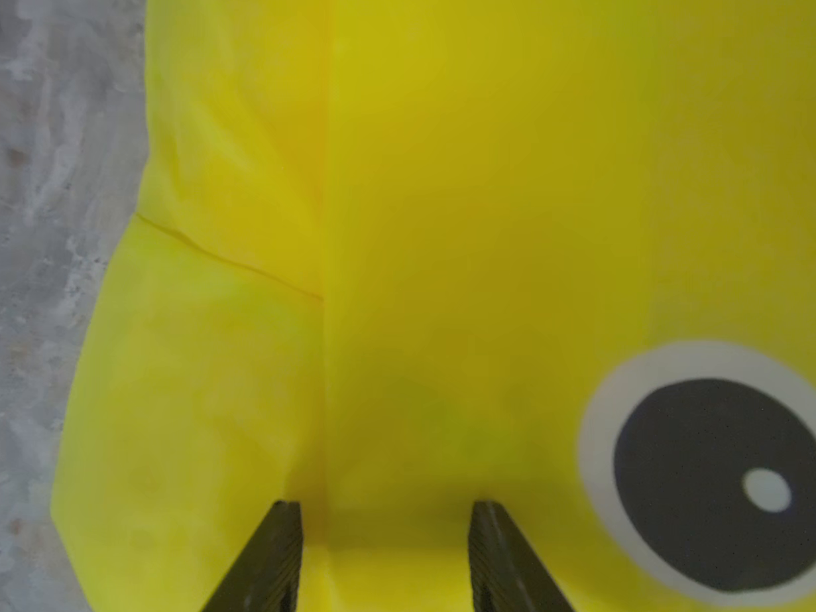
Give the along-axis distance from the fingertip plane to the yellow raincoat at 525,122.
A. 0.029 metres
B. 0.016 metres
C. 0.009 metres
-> A
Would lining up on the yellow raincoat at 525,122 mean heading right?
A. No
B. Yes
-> B
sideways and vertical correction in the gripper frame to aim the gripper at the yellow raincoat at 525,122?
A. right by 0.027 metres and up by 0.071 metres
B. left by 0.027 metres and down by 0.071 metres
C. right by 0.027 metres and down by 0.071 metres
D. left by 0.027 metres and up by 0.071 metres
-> A
